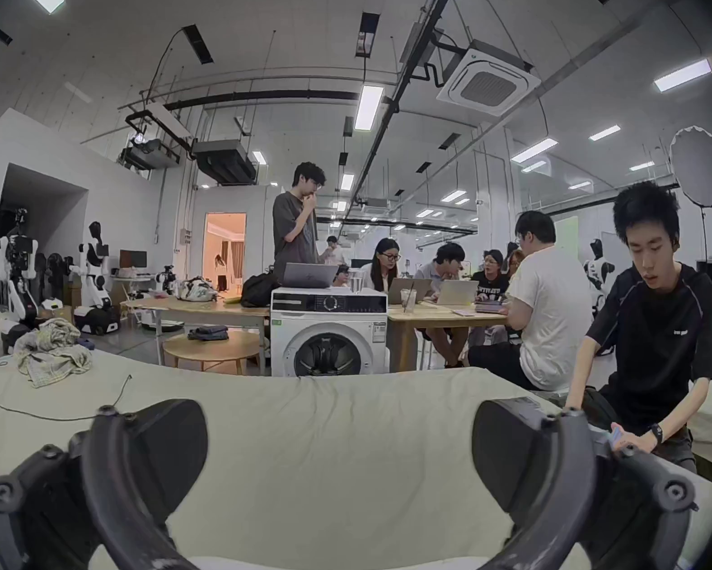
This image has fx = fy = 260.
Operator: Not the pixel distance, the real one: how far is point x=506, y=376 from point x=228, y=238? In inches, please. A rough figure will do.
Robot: My estimate is 258 in.
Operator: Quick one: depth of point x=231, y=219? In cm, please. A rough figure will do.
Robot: The camera is 588 cm from point x=231, y=219.
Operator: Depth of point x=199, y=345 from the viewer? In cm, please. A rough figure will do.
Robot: Around 152 cm.
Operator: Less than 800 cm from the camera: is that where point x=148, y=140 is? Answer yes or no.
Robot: Yes.
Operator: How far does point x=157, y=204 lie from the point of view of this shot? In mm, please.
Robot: It's roughly 4641 mm from the lens.
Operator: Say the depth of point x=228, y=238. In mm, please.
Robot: Somewhere near 6001 mm.
